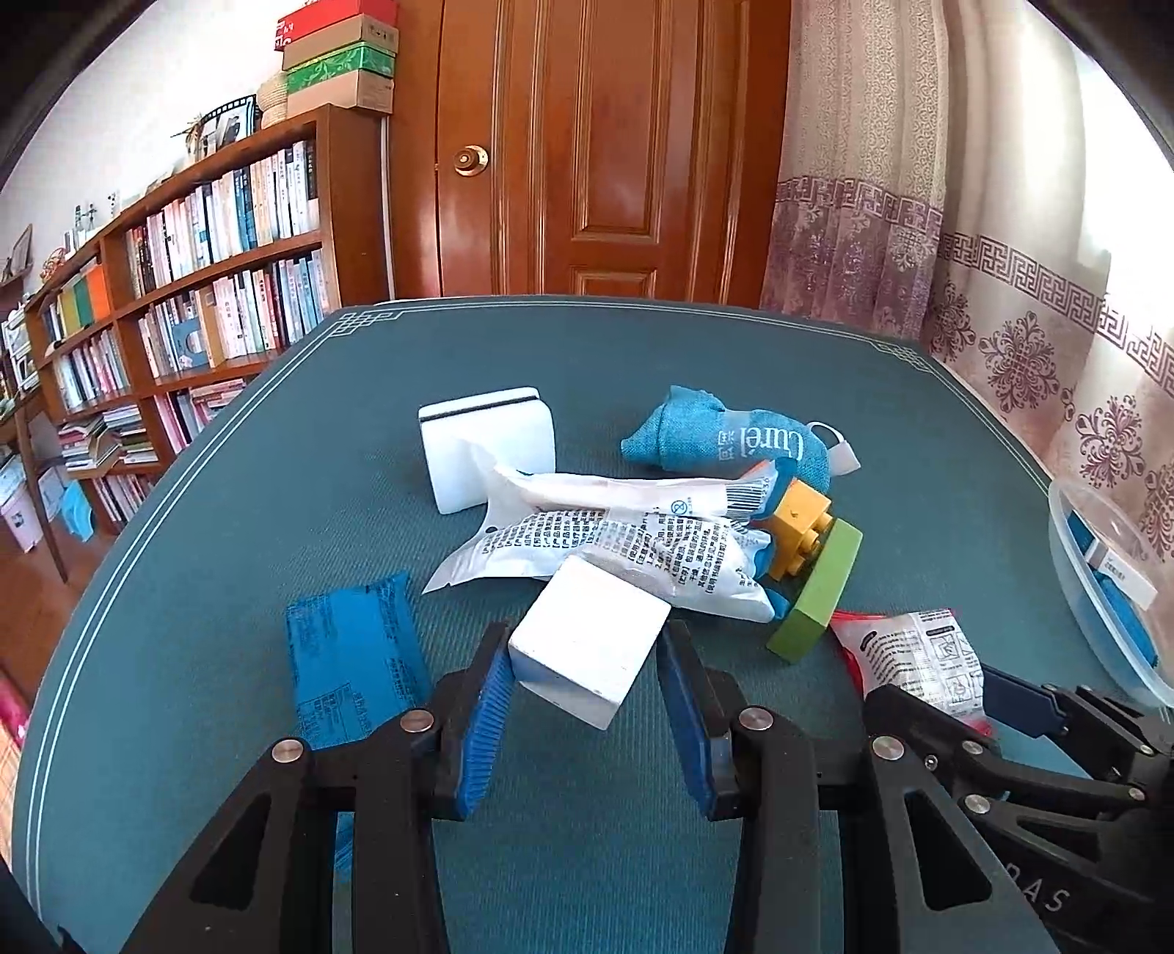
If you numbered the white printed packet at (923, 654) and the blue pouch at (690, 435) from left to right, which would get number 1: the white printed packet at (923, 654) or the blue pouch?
the blue pouch
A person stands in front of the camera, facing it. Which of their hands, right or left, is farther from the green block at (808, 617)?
right
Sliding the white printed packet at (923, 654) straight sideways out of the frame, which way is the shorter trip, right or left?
right
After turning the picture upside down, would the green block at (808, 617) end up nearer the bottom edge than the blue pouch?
no
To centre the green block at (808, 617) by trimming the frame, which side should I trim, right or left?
left
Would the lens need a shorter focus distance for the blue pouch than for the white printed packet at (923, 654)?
no
